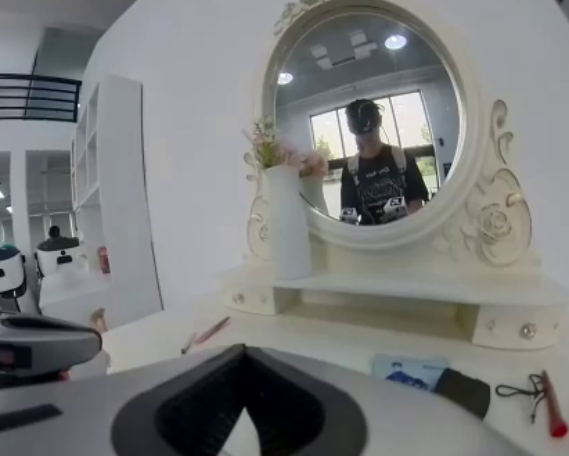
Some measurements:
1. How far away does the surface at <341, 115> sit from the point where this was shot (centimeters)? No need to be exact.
48 cm
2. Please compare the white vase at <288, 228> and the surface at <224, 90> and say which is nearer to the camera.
The white vase at <288, 228>
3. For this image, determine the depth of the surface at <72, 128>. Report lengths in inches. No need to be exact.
77 in
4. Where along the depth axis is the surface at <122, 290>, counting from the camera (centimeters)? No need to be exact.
82 cm
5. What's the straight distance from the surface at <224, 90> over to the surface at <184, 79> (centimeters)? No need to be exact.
29 cm
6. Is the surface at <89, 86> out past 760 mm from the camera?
Yes
